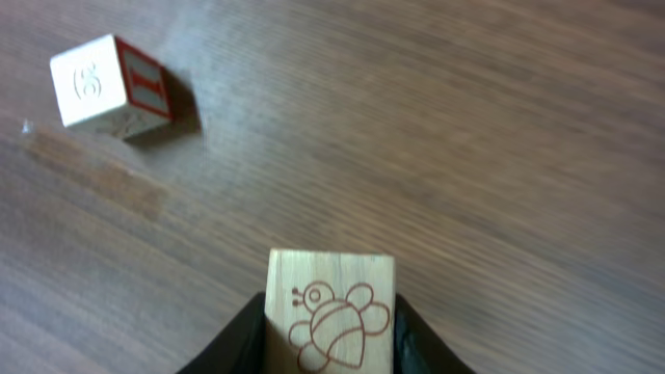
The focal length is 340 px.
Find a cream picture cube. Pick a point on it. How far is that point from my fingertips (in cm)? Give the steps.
Where the fingertips would meet: at (328, 309), depth ≈ 9.5 cm
Cream picture cube: at (107, 77), depth ≈ 13.0 cm
Ahead = object depth - fingertip depth = 13.0 - 9.5 = 3.5 cm
Right of the fingertips ≈ -8.6 cm
Down from the fingertips ≈ -7.7 cm
Straight-line distance = √(ahead² + right² + down²) = √(3.5² + (-8.6)² + (-7.7)²) = 12.1 cm
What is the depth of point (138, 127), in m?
0.151
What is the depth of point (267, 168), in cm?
15.0
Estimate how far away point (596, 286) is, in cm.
12.6
